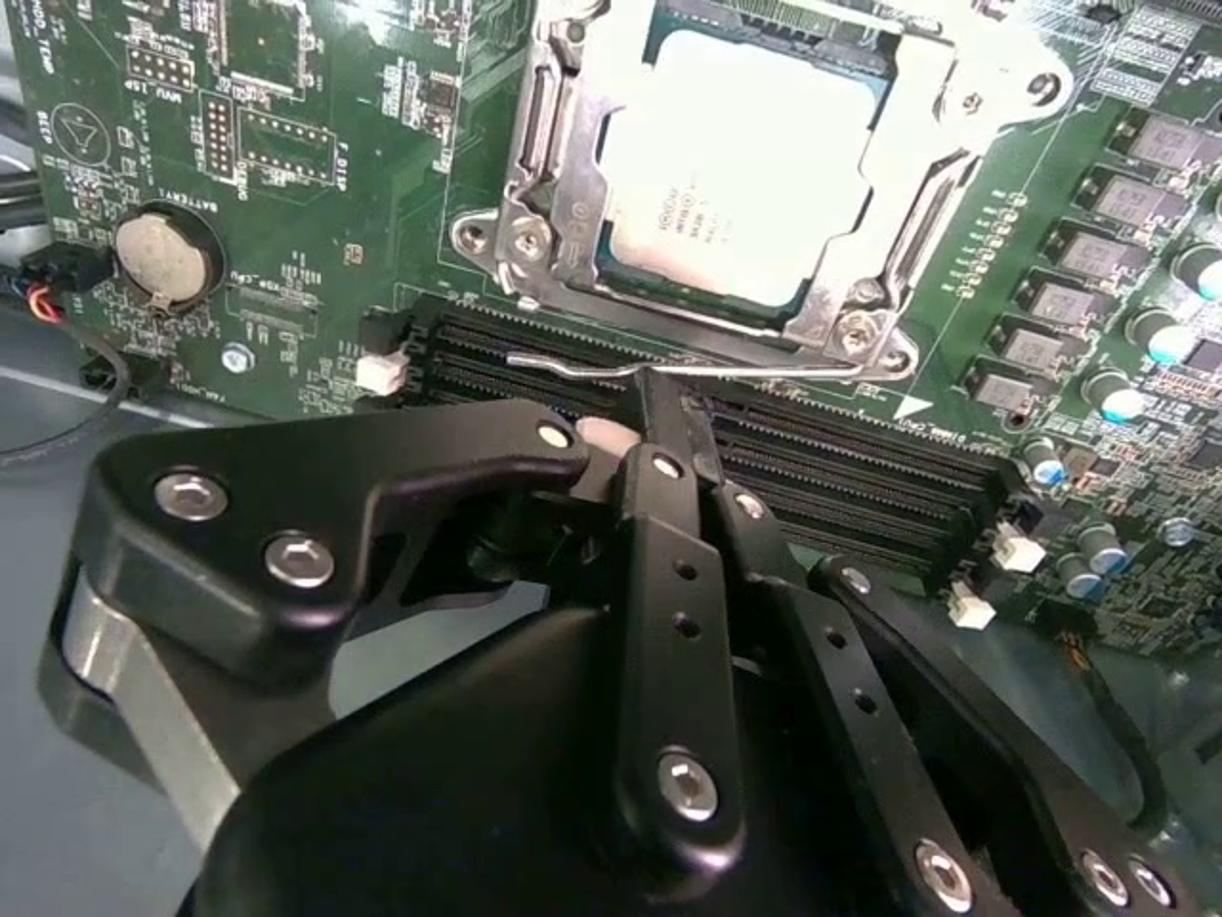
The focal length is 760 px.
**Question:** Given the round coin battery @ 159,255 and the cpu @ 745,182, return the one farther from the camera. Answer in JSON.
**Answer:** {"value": "round coin battery"}

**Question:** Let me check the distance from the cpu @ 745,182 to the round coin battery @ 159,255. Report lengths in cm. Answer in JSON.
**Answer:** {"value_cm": 12.7}

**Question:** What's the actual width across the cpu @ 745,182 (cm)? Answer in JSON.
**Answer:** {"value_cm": 4.9}

